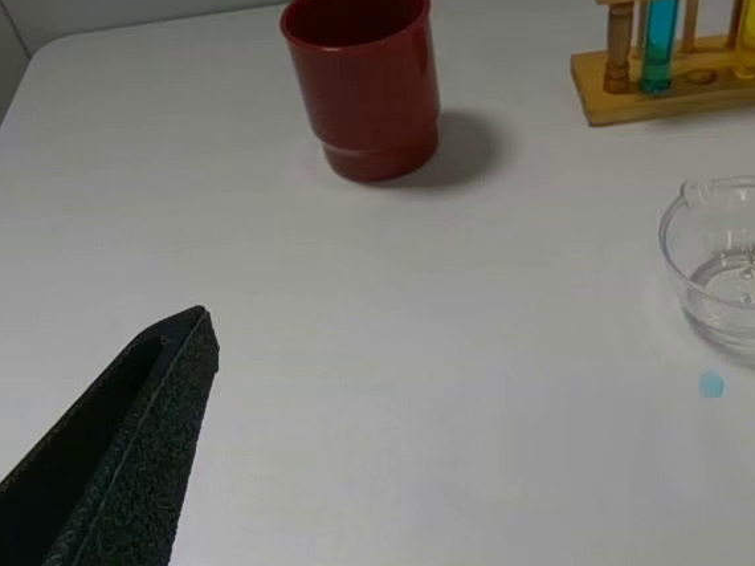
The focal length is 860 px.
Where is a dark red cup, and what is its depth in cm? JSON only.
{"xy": [371, 118], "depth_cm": 46.7}
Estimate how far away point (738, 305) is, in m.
0.374
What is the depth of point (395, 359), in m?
0.411
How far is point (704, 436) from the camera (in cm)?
36.9
